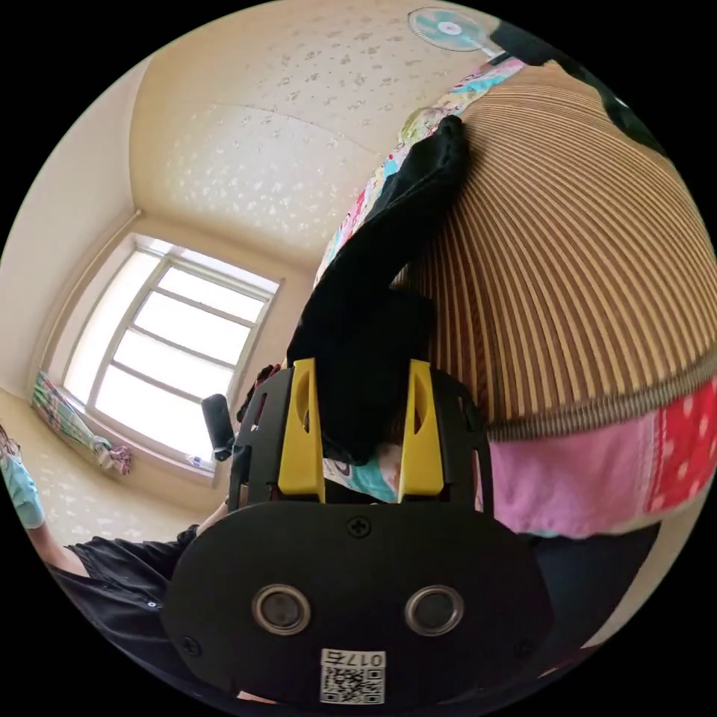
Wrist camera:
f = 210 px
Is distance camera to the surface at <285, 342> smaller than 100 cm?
no
